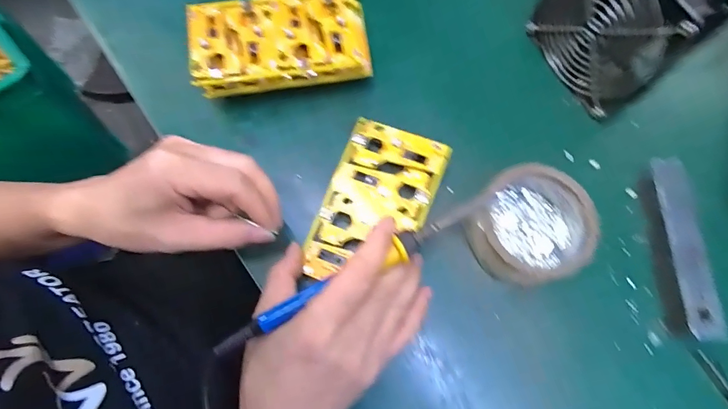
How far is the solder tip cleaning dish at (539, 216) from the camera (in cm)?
31.2
